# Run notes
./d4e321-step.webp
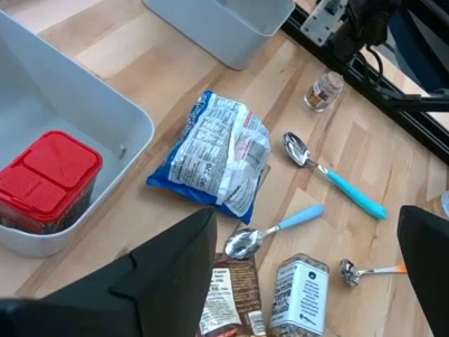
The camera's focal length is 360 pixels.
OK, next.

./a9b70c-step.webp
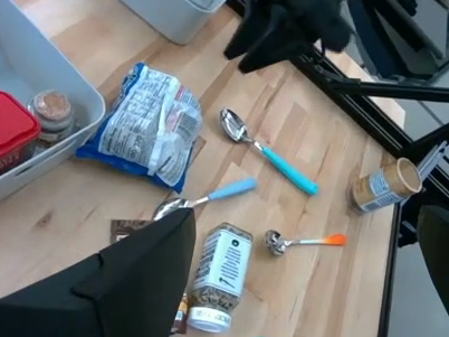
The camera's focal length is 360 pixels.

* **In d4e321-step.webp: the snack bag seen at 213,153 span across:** 9.9 cm
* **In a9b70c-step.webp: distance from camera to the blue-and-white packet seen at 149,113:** 39.9 cm
